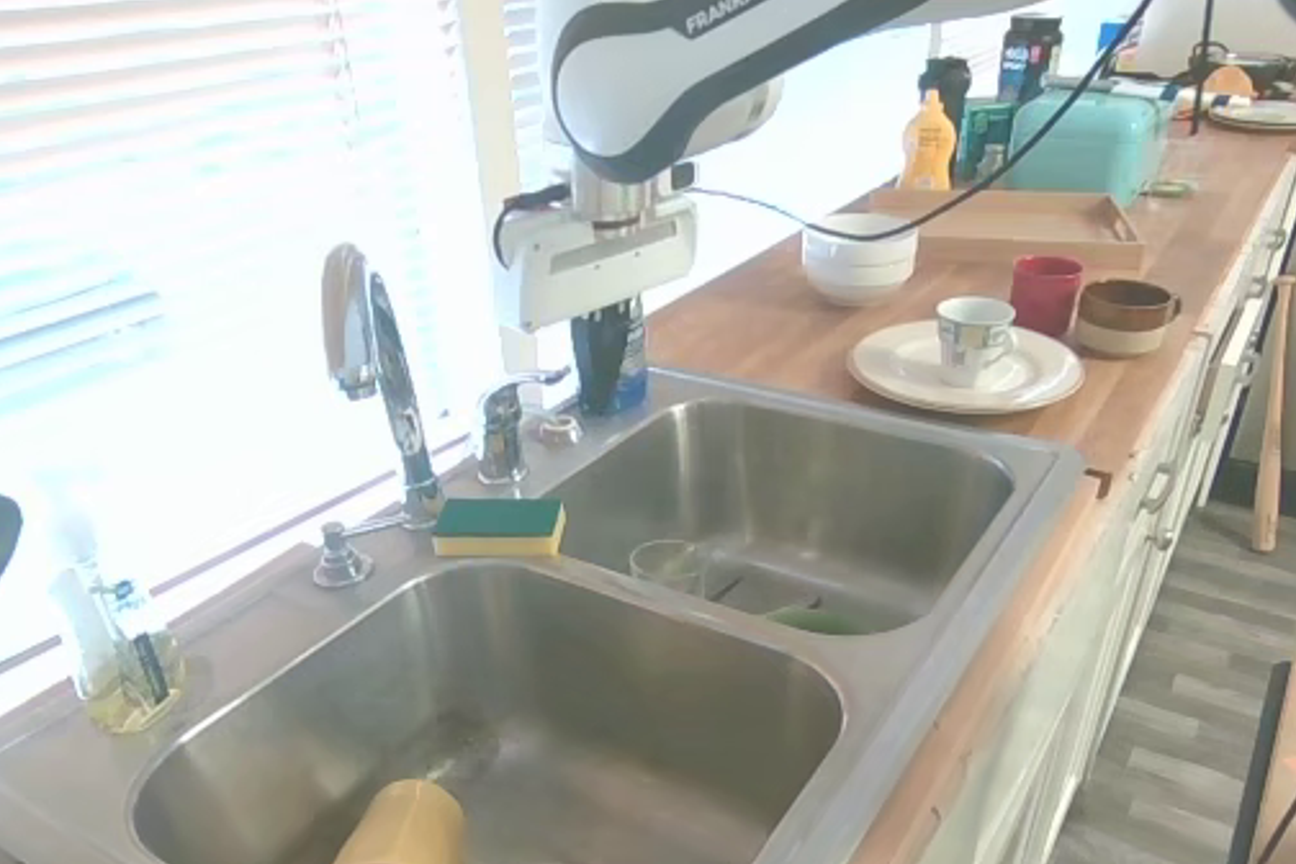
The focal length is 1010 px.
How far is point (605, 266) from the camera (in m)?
0.79
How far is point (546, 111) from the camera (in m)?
0.73
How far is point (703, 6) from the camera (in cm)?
55.3
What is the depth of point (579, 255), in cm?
76.6
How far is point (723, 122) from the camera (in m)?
0.64
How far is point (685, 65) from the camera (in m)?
0.57
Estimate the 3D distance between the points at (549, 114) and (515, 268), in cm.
11.2
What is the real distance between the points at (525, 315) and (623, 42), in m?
0.22
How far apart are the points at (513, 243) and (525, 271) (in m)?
0.02
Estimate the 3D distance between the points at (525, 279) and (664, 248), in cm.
15.0
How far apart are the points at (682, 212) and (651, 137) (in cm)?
23.1
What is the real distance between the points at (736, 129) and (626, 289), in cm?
18.0
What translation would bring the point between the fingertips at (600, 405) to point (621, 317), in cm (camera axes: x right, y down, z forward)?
2.0, -6.5, -4.2
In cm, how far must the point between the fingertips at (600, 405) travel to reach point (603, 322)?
8.0
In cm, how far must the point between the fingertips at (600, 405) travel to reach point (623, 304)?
9.0
